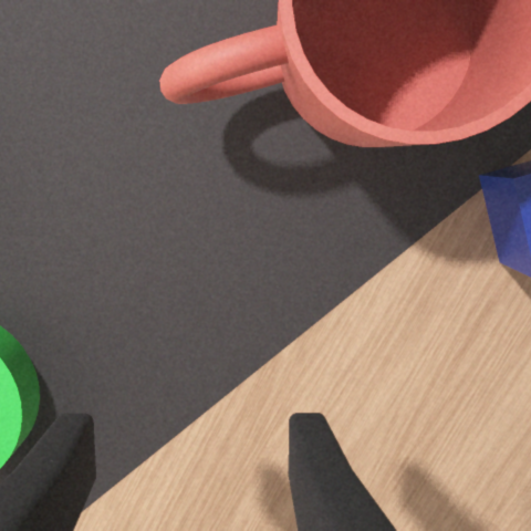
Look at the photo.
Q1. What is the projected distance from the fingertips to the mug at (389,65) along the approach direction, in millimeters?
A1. Counting only the direction the gripper points, the mug at (389,65) is ahead of the jaw tips by 98 mm.

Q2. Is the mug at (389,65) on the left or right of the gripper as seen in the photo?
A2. In the photo, the mug at (389,65) is found to the right of the gripper.

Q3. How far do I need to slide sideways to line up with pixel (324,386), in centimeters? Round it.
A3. The side offset from the fingertips to pixel (324,386) works out to 5 cm to the right.

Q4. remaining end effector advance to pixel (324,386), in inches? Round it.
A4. Only counting the approach direction, pixel (324,386) is forward of the fingertip plane by 4 in.

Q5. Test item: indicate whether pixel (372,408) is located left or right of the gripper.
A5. Relative to the end effector, pixel (372,408) falls on the right.

